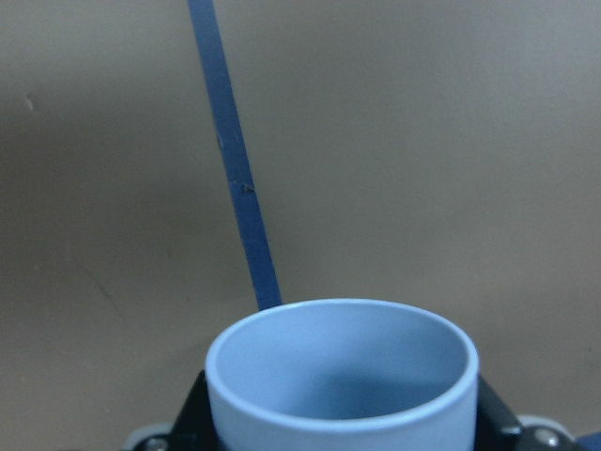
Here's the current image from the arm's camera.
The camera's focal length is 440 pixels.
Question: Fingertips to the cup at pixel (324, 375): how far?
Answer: 5 millimetres.

